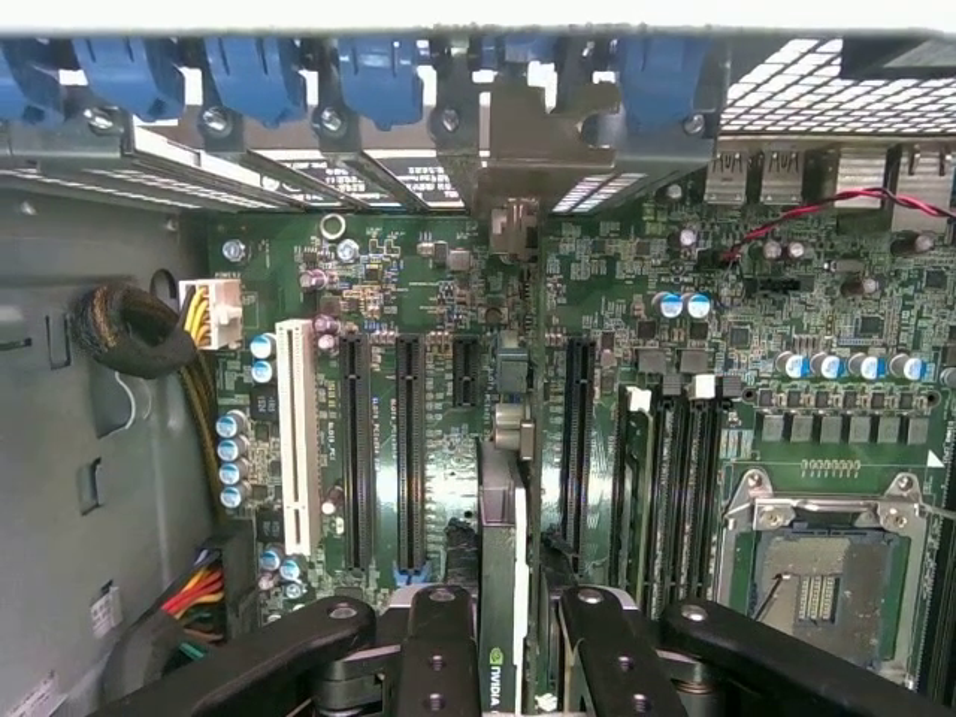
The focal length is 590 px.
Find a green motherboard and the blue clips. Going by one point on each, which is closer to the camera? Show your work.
Green motherboard: at (837, 321), depth ≈ 21.0 cm
Blue clips: at (256, 76), depth ≈ 8.7 cm
Depths: 8.7 < 21.0
Closer: blue clips
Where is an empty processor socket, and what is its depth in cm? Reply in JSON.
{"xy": [816, 584], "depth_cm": 22.4}
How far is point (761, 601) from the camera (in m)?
0.226
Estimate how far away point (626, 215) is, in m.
0.207
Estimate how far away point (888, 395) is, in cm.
21.3
